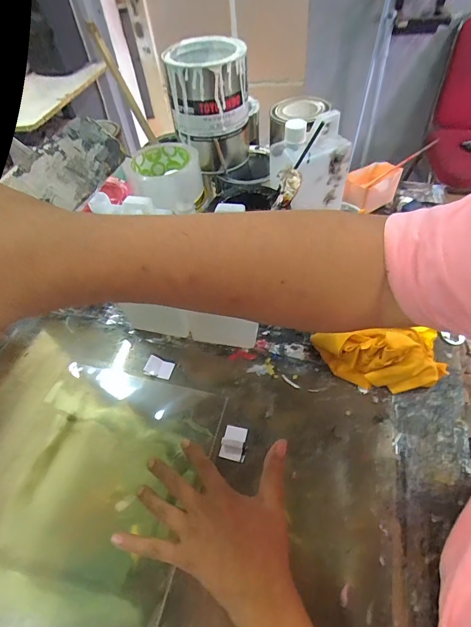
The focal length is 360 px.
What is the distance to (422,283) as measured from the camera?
0.236 m

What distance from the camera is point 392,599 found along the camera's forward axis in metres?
0.338

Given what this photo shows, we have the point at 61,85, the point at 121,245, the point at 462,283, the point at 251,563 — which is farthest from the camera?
the point at 61,85

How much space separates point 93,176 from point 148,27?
1812 millimetres

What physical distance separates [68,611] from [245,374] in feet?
1.049

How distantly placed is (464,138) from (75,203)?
6.227ft

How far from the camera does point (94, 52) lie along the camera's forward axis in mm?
1576

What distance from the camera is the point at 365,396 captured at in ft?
1.527

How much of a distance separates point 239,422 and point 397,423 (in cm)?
19.6

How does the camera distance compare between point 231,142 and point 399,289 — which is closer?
point 399,289

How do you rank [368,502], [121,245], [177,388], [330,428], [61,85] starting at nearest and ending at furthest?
[121,245]
[368,502]
[330,428]
[177,388]
[61,85]

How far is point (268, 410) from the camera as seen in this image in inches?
18.11

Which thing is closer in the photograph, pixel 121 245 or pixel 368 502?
pixel 121 245

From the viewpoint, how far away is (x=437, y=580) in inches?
13.56

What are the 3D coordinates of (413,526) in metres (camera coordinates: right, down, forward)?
(0.187, 0.225, 0.374)

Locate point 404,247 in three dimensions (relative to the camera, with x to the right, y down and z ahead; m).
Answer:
(0.115, -0.045, 0.243)

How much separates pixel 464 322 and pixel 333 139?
1.075ft

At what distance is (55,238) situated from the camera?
0.511 feet

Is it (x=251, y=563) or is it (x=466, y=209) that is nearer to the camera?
(x=466, y=209)

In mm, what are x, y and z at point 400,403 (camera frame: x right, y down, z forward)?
(210, 115, 454)

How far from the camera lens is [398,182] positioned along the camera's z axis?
70.2 cm

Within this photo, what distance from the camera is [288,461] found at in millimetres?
418

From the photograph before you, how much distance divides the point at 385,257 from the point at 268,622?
0.304m
